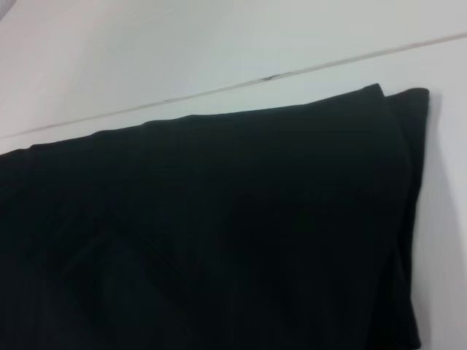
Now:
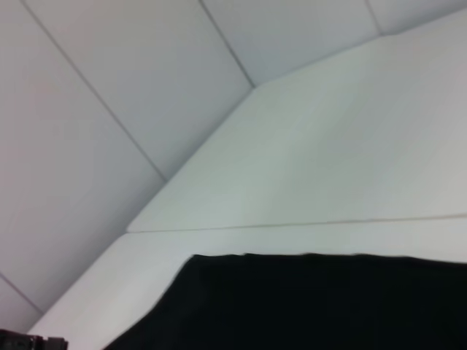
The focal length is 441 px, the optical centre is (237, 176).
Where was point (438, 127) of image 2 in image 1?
out of view
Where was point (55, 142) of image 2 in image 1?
out of view
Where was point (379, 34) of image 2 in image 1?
out of view
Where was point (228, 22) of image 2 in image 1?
out of view
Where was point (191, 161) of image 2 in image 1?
out of view
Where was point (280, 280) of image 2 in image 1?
[68, 167]
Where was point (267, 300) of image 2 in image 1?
[53, 192]
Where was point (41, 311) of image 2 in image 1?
out of view
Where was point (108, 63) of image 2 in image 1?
out of view
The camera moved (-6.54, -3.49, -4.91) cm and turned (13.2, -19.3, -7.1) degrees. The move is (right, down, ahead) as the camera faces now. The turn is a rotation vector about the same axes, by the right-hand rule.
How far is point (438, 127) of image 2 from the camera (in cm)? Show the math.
Same point in image 1: out of view, so can't triangulate
Depth ≈ 56.8 cm
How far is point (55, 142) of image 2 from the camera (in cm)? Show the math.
Same point in image 1: out of view, so can't triangulate
Depth ≈ 92.5 cm
